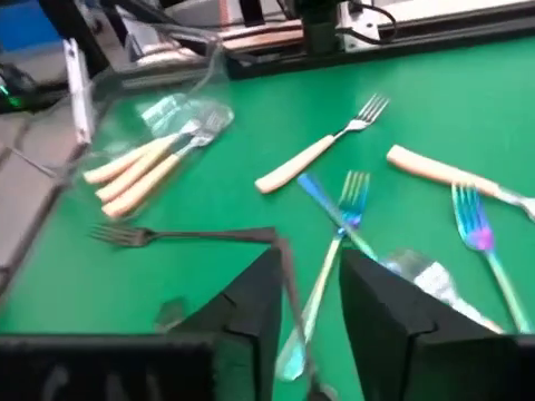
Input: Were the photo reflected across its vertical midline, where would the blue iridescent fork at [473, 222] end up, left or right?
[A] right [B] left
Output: B
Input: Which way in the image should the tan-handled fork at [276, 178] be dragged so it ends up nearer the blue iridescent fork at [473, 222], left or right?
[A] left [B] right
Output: B
